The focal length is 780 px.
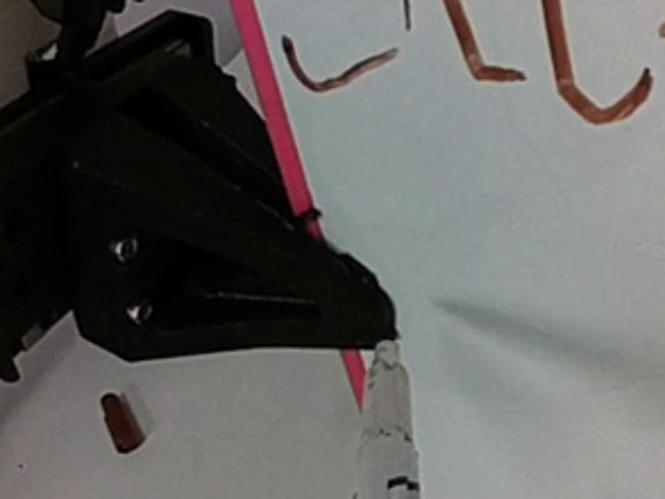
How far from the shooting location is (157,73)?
0.626 feet

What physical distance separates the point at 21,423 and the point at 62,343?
2.38 inches

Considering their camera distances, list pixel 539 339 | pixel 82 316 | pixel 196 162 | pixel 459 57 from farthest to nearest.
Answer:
pixel 82 316 → pixel 196 162 → pixel 539 339 → pixel 459 57

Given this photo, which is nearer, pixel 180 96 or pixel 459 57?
pixel 459 57

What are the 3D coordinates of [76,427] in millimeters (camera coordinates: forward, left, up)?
(442, 153, -105)

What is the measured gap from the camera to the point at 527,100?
4.64 inches

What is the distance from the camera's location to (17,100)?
0.581 feet

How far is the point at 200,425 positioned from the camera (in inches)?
15.49

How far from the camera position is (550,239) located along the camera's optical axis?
0.425ft

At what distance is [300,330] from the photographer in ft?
0.579

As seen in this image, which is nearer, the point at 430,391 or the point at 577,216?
the point at 577,216

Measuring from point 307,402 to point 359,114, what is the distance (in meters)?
0.246

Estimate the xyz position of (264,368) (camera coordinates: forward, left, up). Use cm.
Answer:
(39.6, 3.5, -6.1)

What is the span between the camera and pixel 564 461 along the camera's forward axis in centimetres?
15.9

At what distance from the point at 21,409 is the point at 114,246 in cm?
35.3

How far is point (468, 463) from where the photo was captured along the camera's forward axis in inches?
7.17

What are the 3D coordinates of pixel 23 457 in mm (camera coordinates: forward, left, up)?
(448, 192, -127)

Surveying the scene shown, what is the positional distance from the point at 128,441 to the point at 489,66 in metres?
0.345

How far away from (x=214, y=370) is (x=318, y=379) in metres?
0.070

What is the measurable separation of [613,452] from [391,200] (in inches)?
2.68

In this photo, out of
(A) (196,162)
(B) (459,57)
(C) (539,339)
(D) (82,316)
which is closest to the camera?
(B) (459,57)

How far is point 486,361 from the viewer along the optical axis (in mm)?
158

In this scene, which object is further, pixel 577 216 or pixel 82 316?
pixel 82 316
